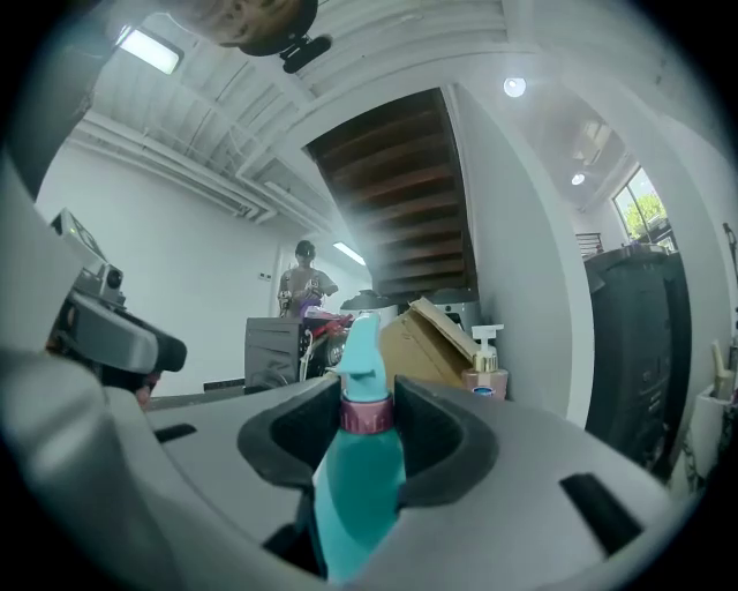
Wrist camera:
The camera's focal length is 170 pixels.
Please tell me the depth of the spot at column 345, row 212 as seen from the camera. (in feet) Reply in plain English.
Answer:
5.9 ft, roughly.
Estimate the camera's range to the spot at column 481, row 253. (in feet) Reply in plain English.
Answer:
Somewhere near 5.3 ft.
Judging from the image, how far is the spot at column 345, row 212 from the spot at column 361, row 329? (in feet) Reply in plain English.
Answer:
approx 6.3 ft
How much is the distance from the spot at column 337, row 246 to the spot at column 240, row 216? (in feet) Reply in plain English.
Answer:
I get 5.2 ft.
